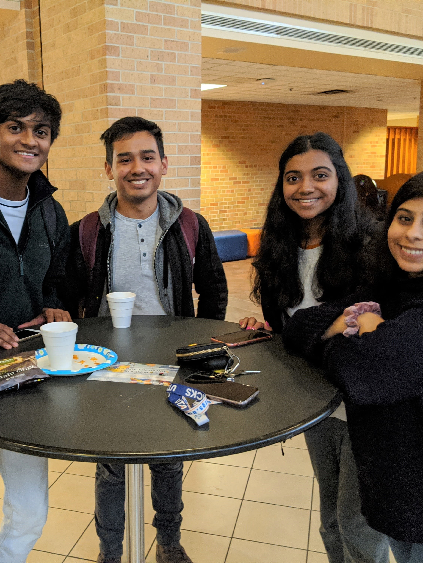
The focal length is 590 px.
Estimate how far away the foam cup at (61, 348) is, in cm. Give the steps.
Opposite edges: (59, 321), (59, 370)
True size ≈ 10.8 cm
Apparent size = 370 − 321 = 49 px
Depth = focal length × true size / apparent size = 590 × 10.8 / 49 = 130.0 cm
